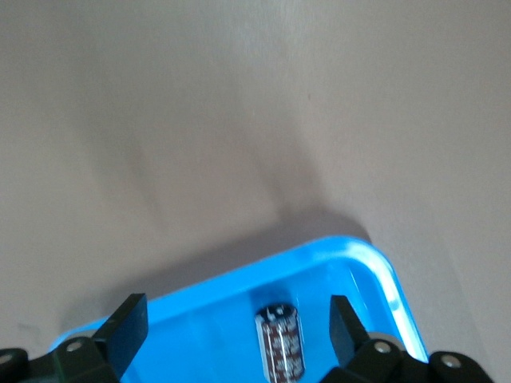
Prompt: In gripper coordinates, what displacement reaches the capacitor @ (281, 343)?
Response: Right: 26 mm / down: 39 mm / forward: 35 mm.

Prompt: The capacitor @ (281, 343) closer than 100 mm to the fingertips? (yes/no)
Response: Yes.

